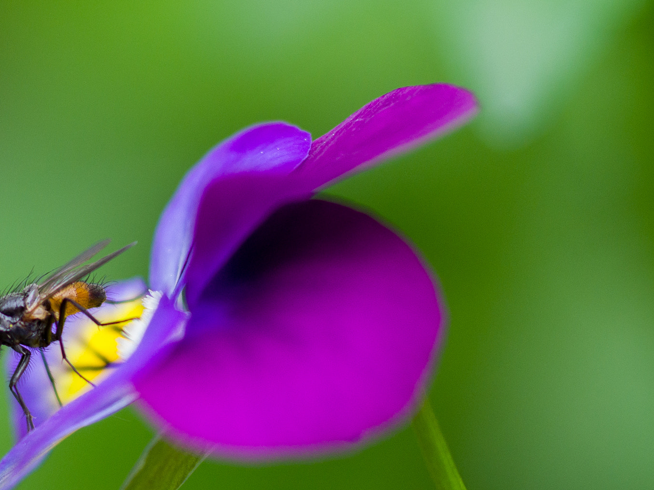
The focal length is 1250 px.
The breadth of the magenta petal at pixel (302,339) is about 1 cm.
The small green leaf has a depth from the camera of 5 cm.
